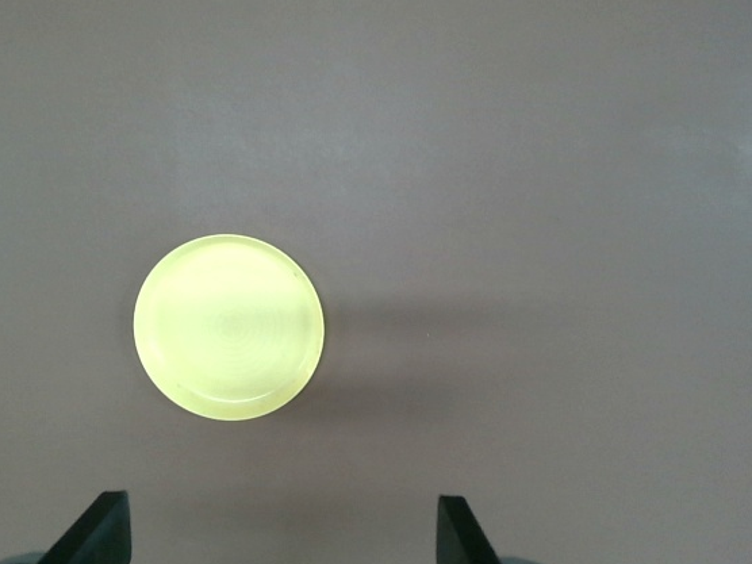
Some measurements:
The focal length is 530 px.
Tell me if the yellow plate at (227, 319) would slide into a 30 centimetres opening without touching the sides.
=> yes
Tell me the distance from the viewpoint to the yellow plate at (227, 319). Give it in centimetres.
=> 52.5
